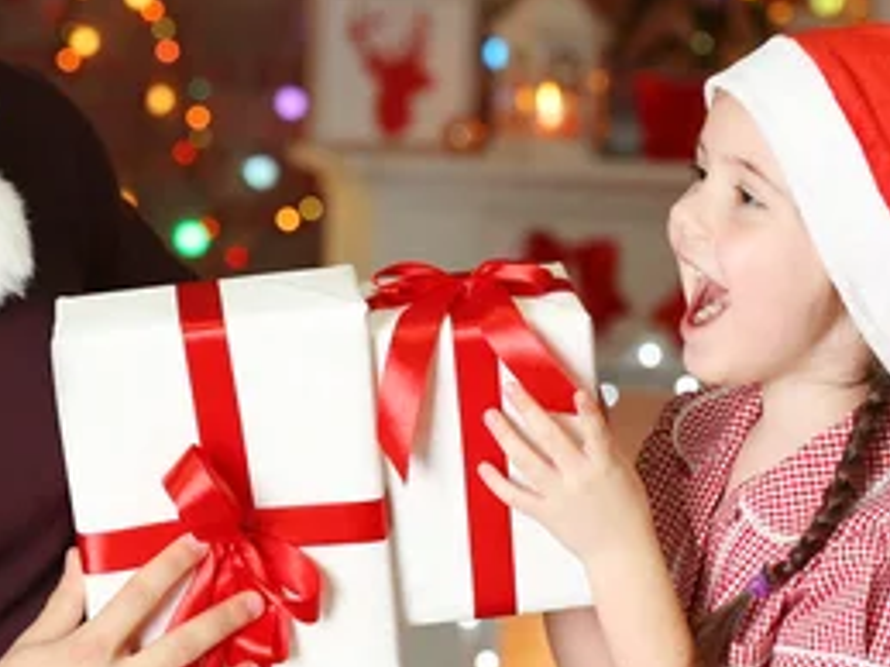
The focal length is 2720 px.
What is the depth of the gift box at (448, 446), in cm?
173.7
